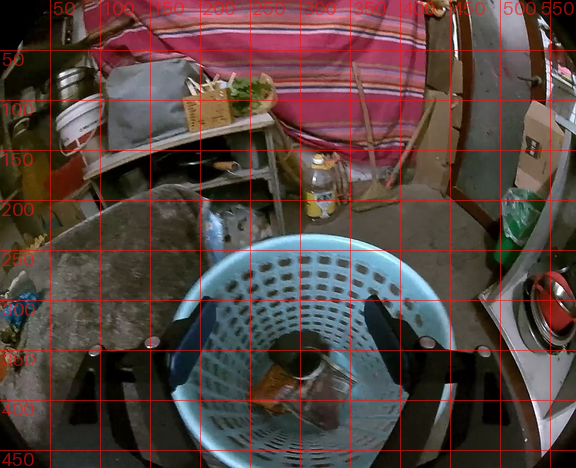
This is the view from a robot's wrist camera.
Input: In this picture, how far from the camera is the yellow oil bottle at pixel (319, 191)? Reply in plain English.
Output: Looking through the camera, the yellow oil bottle at pixel (319, 191) is about 39.5 in away.
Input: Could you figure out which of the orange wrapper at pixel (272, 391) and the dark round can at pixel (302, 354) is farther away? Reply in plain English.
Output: Checking the orange wrapper at pixel (272, 391) against the dark round can at pixel (302, 354), the farther from the camera turns out to be the dark round can.
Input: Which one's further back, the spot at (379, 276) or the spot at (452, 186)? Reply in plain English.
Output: Between the spot at (379, 276) and the spot at (452, 186), the one lying at greater depth is the spot at (452, 186).
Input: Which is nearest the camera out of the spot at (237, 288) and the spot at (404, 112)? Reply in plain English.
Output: Looking at the spot at (237, 288) and the spot at (404, 112), the camera sits closer to the spot at (237, 288).
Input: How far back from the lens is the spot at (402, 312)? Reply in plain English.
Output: From the lens, the spot at (402, 312) is about 8.4 in away.
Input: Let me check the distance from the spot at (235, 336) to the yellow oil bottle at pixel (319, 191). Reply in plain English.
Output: A straight line from the spot at (235, 336) to the yellow oil bottle at pixel (319, 191) would be 33.3 in long.
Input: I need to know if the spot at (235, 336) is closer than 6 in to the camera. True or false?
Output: False.
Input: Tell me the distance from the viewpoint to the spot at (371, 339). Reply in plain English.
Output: The camera is separated from the spot at (371, 339) by 10.8 in.
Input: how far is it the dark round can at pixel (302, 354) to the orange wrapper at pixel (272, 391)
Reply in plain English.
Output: A string stretched from the dark round can at pixel (302, 354) to the orange wrapper at pixel (272, 391) would measure 2.9 in.
